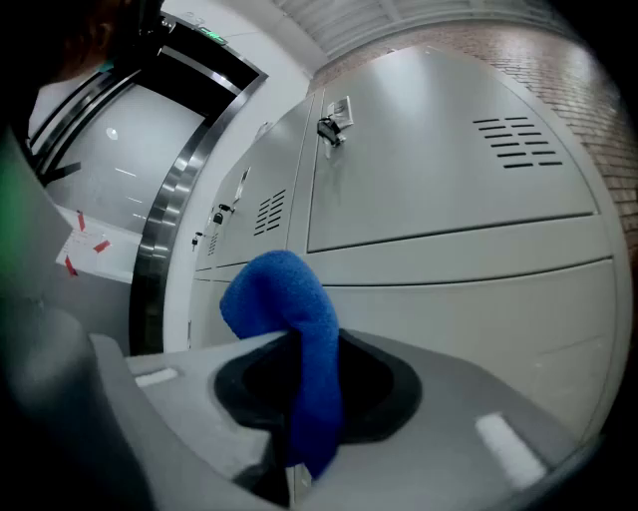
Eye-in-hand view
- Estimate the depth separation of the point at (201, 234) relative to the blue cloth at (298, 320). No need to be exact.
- 404 mm
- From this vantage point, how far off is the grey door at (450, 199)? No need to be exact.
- 82 mm
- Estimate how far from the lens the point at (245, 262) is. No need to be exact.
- 227 mm
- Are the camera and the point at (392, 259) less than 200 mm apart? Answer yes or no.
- Yes
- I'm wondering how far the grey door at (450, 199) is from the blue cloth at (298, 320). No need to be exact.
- 134 mm
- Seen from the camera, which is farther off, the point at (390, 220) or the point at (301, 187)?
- The point at (301, 187)
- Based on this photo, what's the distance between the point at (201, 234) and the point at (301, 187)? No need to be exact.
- 535 mm
